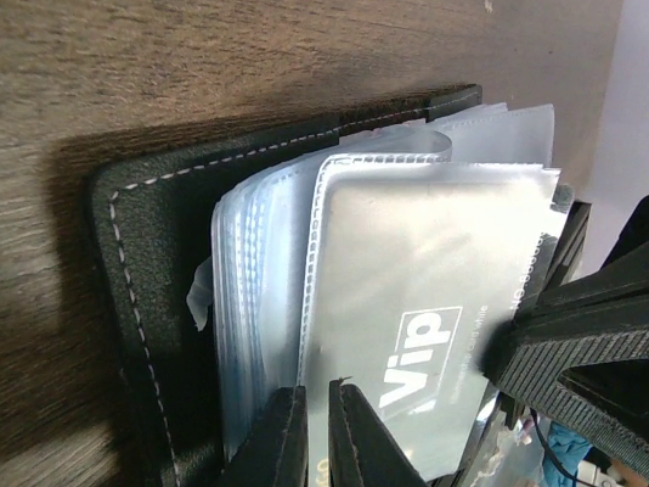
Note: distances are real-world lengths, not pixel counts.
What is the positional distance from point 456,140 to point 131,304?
9.8 cm

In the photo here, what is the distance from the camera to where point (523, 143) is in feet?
0.477

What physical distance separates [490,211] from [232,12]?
0.198 ft

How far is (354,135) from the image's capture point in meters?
0.103

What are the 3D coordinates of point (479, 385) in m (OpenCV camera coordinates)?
(0.040, 0.037, 0.124)

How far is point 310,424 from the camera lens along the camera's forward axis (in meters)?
0.100

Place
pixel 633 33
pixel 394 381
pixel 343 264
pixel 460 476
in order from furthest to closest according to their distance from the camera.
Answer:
1. pixel 633 33
2. pixel 460 476
3. pixel 394 381
4. pixel 343 264

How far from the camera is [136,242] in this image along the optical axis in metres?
0.063

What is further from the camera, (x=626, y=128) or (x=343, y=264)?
(x=626, y=128)

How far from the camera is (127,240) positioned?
0.062 m

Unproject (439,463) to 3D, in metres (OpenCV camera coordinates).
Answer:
(0.033, 0.062, 0.136)

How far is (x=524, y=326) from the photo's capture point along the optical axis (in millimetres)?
111

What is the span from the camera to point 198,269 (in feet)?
0.239

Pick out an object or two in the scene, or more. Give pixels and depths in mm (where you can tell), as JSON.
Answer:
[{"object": "shared card holder", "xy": [140, 308], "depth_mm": 65}, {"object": "clear sleeve", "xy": [269, 285]}, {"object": "pale credit card", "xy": [430, 262], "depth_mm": 98}]

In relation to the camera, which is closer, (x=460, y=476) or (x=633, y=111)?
(x=460, y=476)

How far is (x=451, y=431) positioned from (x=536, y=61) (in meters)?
0.206

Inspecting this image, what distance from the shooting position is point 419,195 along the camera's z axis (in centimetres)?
8.9
